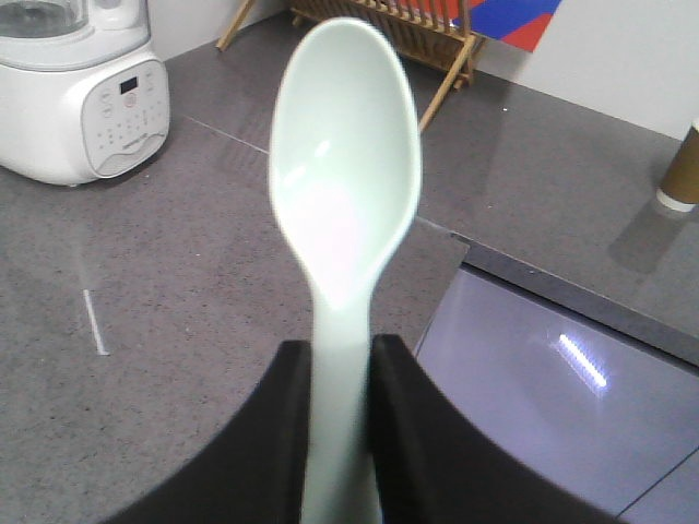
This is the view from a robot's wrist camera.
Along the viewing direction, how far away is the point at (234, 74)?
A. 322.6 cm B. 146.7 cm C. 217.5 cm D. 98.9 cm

D. 98.9 cm

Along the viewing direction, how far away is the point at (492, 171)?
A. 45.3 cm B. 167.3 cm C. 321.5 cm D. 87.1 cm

D. 87.1 cm

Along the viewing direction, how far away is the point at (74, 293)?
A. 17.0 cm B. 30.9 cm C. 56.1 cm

C. 56.1 cm

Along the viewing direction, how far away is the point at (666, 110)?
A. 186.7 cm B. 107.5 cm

B. 107.5 cm

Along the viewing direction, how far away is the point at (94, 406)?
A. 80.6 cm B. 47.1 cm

B. 47.1 cm

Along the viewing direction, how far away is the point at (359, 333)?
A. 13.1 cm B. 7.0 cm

A. 13.1 cm

